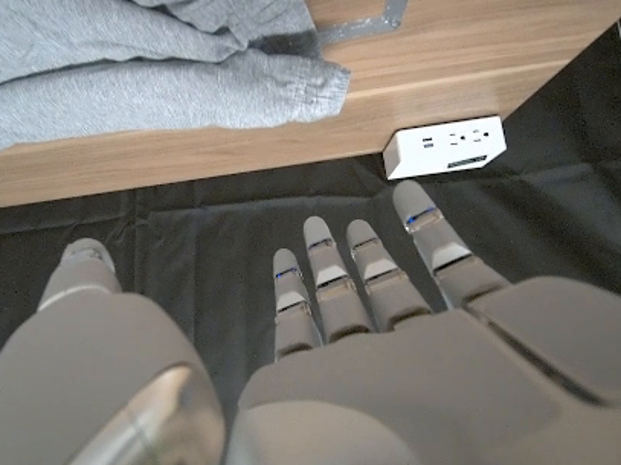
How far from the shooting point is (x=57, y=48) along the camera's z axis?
0.813 ft

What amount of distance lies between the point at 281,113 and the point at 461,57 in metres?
0.216

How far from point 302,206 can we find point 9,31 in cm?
39.6

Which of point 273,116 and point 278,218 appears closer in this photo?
point 273,116

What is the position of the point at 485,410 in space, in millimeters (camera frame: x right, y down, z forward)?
(26, 25, 55)

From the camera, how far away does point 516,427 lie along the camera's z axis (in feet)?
0.173

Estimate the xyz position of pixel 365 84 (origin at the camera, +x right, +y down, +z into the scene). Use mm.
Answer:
(56, -149, 402)

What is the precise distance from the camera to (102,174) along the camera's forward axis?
477 mm

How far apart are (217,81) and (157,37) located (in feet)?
0.169

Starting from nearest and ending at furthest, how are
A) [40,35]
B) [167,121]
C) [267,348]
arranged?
1. [40,35]
2. [167,121]
3. [267,348]

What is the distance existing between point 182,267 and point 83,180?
20.1 centimetres

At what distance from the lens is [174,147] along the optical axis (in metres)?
0.444

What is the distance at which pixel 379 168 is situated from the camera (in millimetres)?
575

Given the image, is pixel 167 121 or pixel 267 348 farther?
pixel 267 348

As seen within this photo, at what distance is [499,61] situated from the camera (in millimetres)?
413

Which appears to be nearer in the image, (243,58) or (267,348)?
(243,58)

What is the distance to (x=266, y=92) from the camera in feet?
0.907

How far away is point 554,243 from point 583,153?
0.130 m

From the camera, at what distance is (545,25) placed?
14.61 inches

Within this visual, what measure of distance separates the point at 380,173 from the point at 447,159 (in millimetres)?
93

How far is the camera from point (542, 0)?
341mm

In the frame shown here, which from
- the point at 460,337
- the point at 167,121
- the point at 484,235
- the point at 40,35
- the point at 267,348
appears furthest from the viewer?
the point at 484,235

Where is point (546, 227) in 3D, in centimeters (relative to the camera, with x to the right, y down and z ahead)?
(32.8, -0.3, 55.1)
